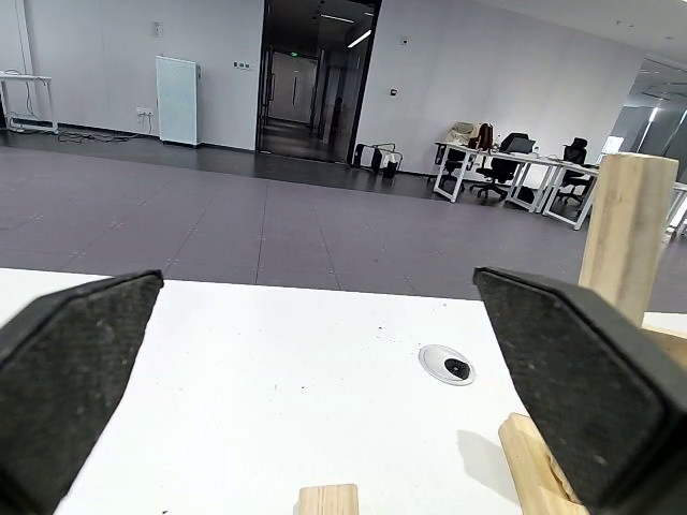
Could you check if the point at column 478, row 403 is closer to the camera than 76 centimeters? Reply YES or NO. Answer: YES
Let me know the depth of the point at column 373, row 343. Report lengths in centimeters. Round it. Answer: I'd say 38 centimeters.
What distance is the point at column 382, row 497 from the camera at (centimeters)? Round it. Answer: Roughly 23 centimeters.
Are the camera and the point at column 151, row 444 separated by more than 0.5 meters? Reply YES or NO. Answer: NO
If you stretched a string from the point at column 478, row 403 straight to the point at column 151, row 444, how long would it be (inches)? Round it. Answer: approx 11 inches
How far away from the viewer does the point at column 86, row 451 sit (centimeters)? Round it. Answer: Close to 7 centimeters.
